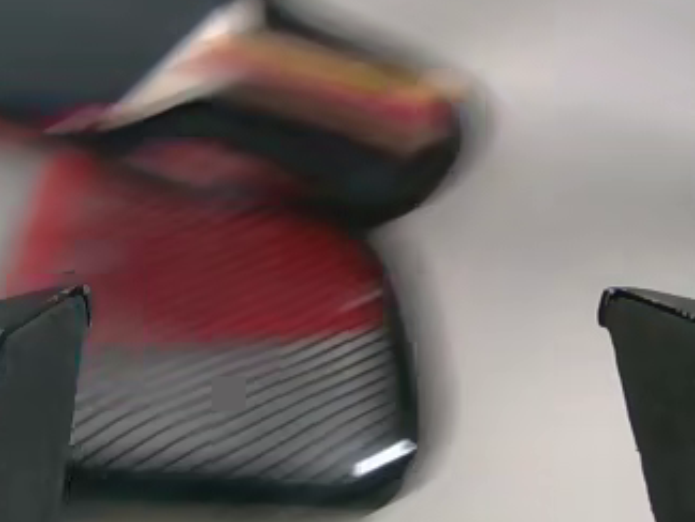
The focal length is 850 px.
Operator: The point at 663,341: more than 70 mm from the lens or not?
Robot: yes
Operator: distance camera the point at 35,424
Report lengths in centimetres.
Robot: 8.0
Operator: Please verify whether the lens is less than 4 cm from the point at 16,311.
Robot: no
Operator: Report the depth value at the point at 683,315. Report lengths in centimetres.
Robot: 9.2
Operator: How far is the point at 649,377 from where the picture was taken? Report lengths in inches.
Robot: 3.9
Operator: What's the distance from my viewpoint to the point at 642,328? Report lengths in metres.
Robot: 0.101
